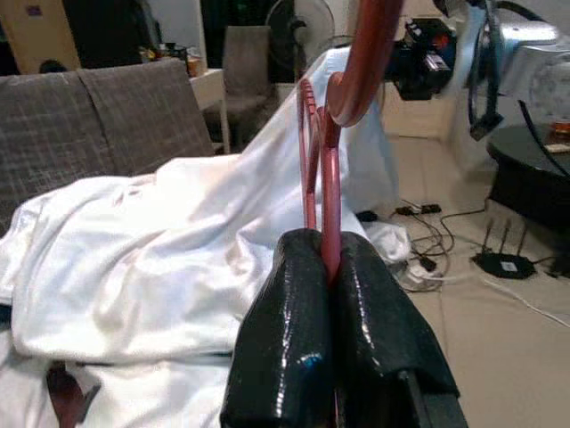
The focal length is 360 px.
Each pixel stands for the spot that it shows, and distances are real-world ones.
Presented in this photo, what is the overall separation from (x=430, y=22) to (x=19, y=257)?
0.384 m

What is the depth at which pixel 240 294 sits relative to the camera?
0.833 feet

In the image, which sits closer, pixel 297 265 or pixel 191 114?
pixel 297 265

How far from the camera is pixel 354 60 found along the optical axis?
60 mm

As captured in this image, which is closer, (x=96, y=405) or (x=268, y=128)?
(x=96, y=405)

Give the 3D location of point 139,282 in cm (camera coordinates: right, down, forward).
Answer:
(-10.9, 5.1, 26.9)

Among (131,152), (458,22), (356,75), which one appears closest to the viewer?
(356,75)

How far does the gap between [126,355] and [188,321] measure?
0.146 feet

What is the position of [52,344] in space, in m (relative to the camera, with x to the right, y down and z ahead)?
(-0.158, 0.089, 0.245)

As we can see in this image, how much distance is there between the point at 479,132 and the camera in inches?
10.60

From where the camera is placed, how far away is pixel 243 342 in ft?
0.203

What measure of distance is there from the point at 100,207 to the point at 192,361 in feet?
0.542

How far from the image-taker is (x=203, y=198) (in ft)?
1.135

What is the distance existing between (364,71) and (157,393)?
236 mm

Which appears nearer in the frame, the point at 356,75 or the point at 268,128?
the point at 356,75

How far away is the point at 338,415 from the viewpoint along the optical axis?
0.211ft

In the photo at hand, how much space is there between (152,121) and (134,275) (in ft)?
1.447

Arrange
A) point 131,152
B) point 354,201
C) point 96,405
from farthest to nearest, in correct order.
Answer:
point 131,152, point 354,201, point 96,405

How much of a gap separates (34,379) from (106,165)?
0.421 m

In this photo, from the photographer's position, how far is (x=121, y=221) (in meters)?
0.315

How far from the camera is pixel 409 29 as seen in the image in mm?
299

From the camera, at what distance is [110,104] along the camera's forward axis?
60.0 cm

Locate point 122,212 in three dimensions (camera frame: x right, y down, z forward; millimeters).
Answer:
(-148, -1, 326)
